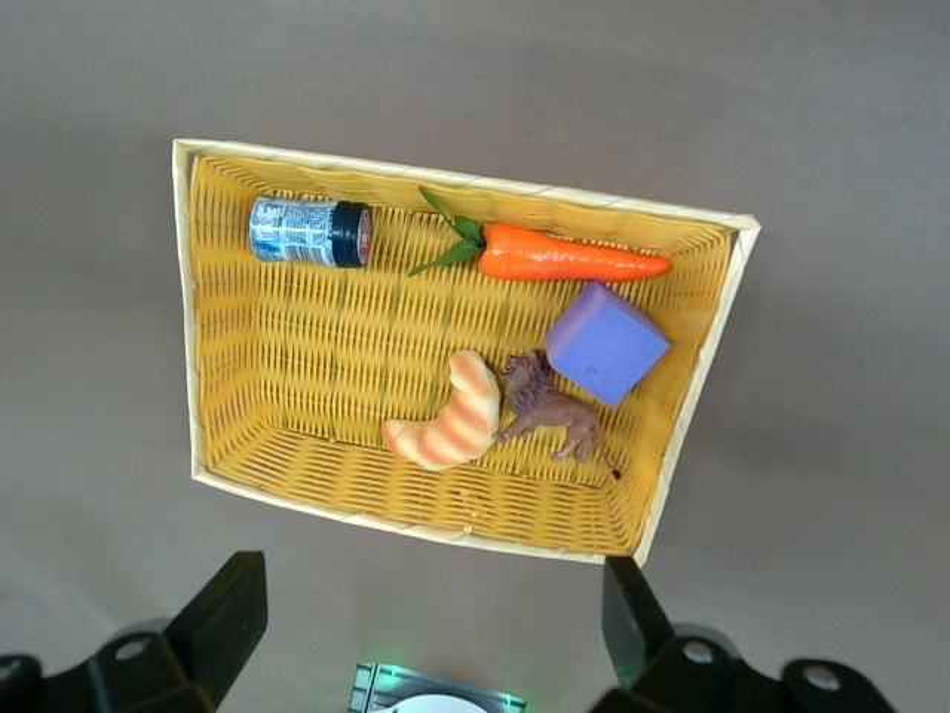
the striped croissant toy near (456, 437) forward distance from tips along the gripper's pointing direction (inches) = 12.1
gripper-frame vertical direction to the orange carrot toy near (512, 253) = up
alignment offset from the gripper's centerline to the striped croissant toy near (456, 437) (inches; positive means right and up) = -0.2, -1.6
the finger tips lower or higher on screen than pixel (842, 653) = higher
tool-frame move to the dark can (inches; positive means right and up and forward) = -4.2, 4.8, 10.1
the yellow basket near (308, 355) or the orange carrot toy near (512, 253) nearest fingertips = orange carrot toy
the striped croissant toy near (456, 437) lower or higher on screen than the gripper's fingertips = higher
